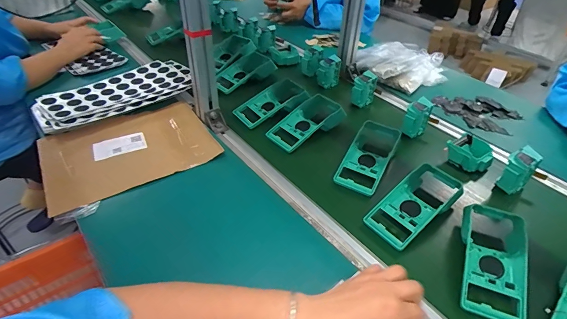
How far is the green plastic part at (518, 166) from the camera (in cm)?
65.1
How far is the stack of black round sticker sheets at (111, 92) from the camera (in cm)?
82.3
